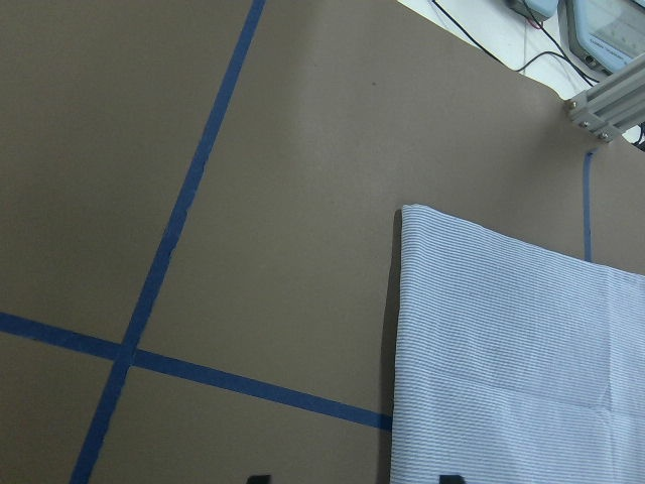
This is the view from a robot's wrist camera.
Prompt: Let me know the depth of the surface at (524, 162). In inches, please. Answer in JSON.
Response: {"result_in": 19.2}

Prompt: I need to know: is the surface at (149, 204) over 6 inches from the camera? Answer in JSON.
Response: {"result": true}

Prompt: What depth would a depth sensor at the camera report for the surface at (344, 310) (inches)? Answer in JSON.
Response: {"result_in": 13.7}

